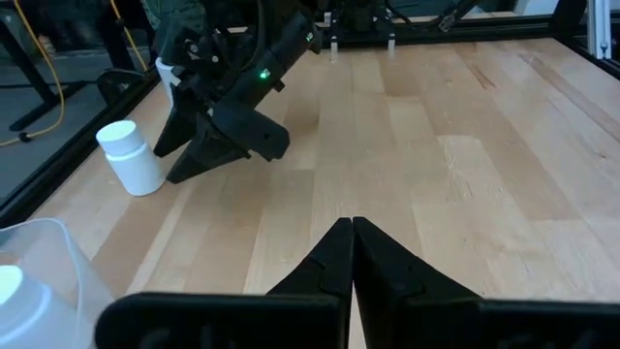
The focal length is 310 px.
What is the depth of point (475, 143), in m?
0.354
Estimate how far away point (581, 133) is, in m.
0.355
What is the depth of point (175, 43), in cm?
25.5
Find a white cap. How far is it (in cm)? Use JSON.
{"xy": [119, 136], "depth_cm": 28.7}
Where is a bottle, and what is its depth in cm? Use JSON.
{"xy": [130, 155], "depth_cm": 29.7}
